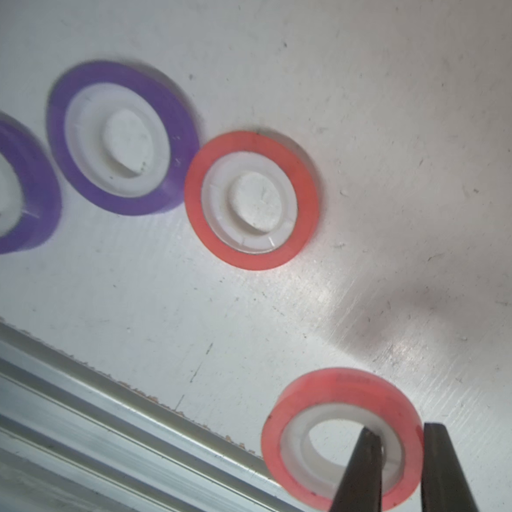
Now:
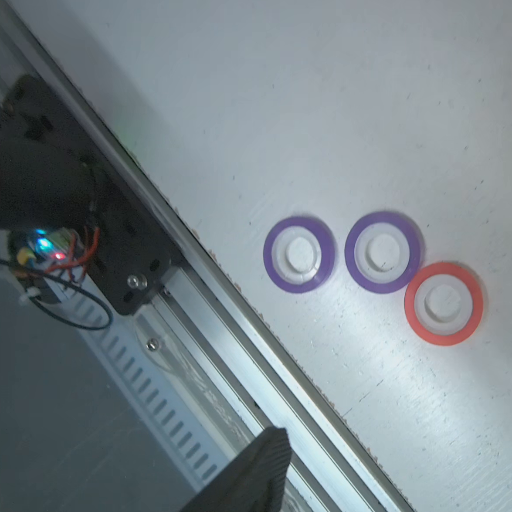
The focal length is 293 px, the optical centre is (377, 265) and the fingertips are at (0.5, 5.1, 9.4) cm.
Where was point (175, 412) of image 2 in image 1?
out of view
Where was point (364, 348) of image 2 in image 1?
[166, 307]
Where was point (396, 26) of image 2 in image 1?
out of view
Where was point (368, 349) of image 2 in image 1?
[173, 307]
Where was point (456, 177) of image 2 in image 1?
out of view
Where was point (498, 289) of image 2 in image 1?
[334, 159]
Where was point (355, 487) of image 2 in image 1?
[229, 486]
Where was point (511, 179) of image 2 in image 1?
out of view
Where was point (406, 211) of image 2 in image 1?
[141, 56]
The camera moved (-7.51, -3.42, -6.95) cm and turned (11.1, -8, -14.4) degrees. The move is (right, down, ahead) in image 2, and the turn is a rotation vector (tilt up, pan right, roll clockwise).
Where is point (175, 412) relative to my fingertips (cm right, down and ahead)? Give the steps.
In image 1: out of view, so can't triangulate
Depth ≈ 23.8 cm
Right of the camera ≈ -16.5 cm
Down from the camera ≈ 11.2 cm
From the fingertips = (right, down, depth) - fingertips = (-16.5, 11.2, 23.8) - (0.5, 5.1, 9.4) = (-17.0, 6.1, 14.4) cm
Between the fingers? no
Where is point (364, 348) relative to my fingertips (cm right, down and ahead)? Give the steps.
In image 1: (166, 307)
Lens distortion: small
Corrected for the turn = (166, 307) rotated by (-11.1, 8, 14.4) degrees = (207, 313)
Parallax in x = 207 - 364 = -157 px
Pixels from centre = 207 - 377 = -170 px
Depth = (focal length · move right - pixels from centre · move ahead) / parallax = (293 · (-7.51) - (-170) · (-6.95)) / (-157) = (-2200.43 - 1181.5) / (-157) = -3381.93 / (-157) = 21.5 cm
Right of the camera ≈ -1.0 cm
Down from the camera ≈ 5.7 cm
From the fingertips = (right, down, depth) - fingertips = (-1.0, 5.7, 21.5) - (0.5, 5.1, 9.4) = (-1.5, 0.6, 12.1) cm
Between the fingers? no
